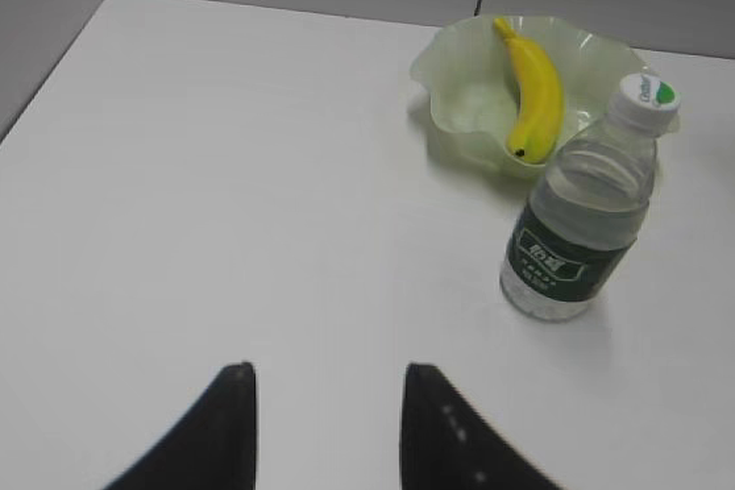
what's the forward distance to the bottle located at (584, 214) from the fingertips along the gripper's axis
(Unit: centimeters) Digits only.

25.1

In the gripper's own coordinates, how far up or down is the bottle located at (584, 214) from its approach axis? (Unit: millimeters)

down 44

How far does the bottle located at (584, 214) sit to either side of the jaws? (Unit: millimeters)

right 149

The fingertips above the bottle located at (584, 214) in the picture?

no

